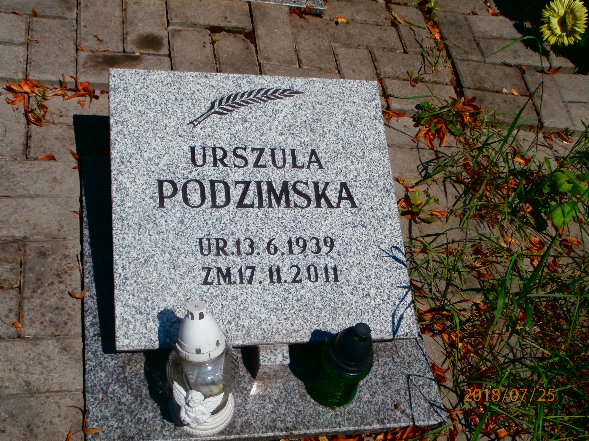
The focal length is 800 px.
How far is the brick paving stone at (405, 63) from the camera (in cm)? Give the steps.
Edges: (375, 63), (446, 71)
Physical size ≈ 18.7 cm
Size in the image = √((446 - 375)² + (71 - 63)²) = 71 px
Depth = focal length × physical size / size in the image = 800 × 18.7 / 71 = 210.7 cm
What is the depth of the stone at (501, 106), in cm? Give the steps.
Edges: (464, 95), (534, 106)
Physical size ≈ 18.4 cm
Size in the image = √((534 - 464)² + (106 - 95)²) = 71 px
Depth = focal length × physical size / size in the image = 800 × 18.4 / 71 = 207.3 cm
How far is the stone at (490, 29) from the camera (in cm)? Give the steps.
Edges: (466, 16), (520, 36)
Physical size ≈ 16.6 cm
Size in the image = √((520 - 466)² + (36 - 16)²) = 58 px
Depth = focal length × physical size / size in the image = 800 × 16.6 / 58 = 229.0 cm
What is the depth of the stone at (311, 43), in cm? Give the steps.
Edges: (291, 15), (337, 72)
Physical size ≈ 18.5 cm
Size in the image = √((337 - 291)² + (72 - 15)²) = 73 px
Depth = focal length × physical size / size in the image = 800 × 18.5 / 73 = 202.7 cm
